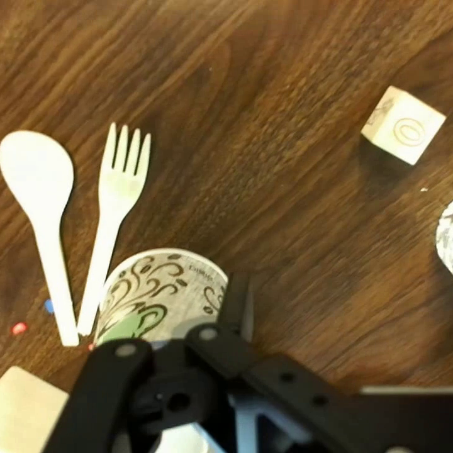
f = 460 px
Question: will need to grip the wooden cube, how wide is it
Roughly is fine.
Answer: 4 cm.

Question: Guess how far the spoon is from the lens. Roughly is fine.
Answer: 26 cm.

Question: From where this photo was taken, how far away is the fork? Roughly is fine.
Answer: 27 cm.

